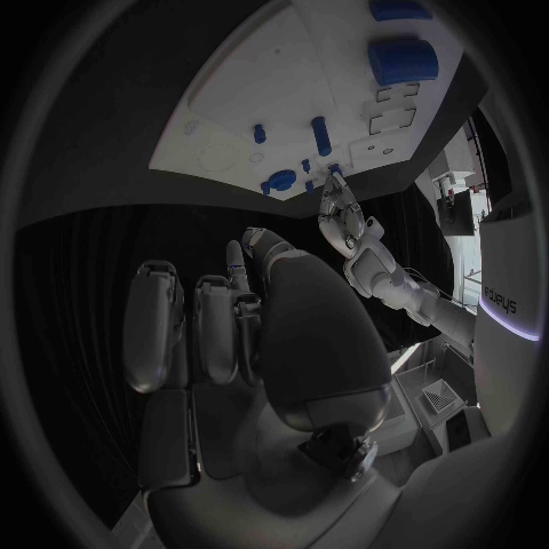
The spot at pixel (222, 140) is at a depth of 6.5 inches.
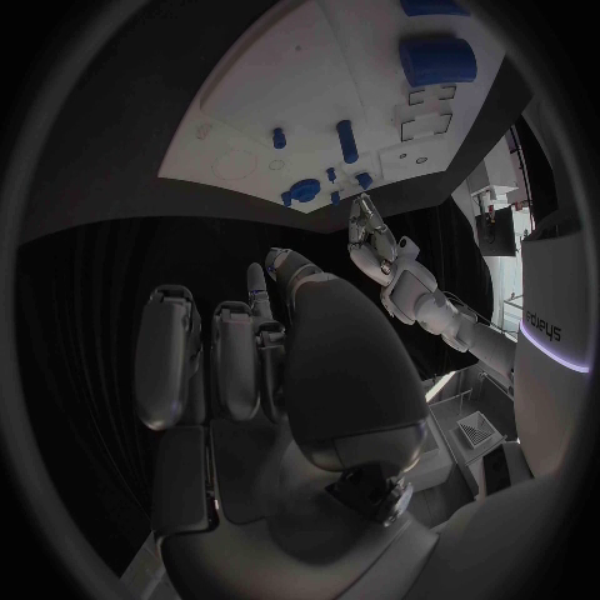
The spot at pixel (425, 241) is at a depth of 40.8 inches.
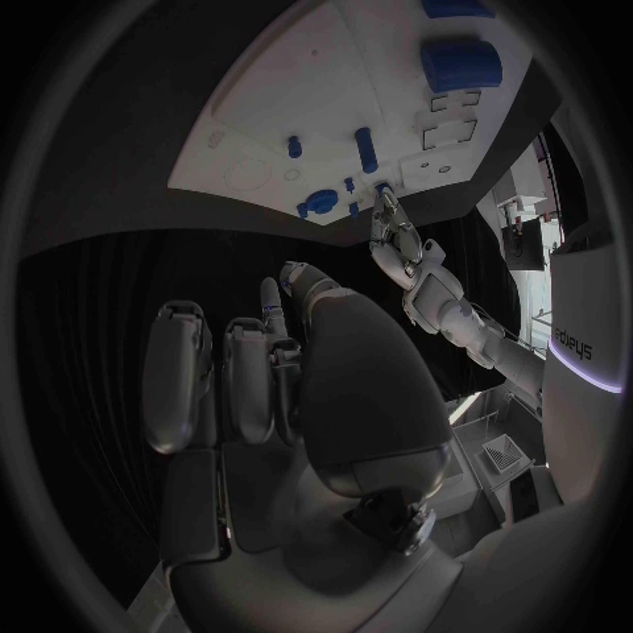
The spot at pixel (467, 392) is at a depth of 40.3 inches.
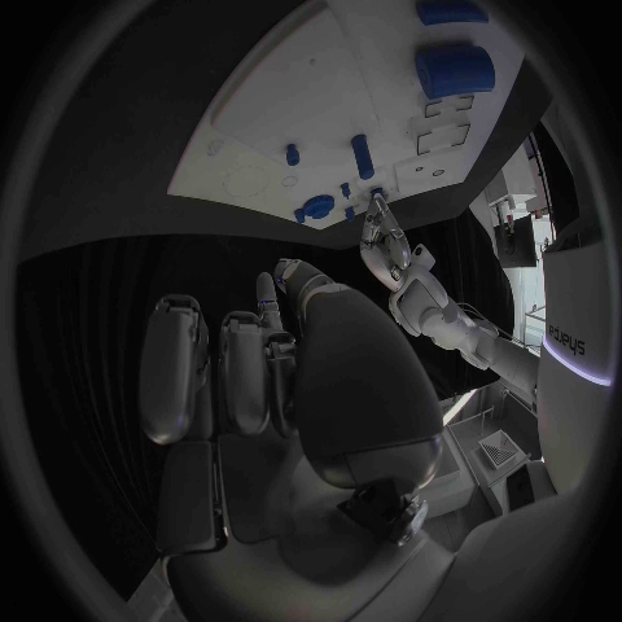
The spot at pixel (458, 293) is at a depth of 41.6 inches.
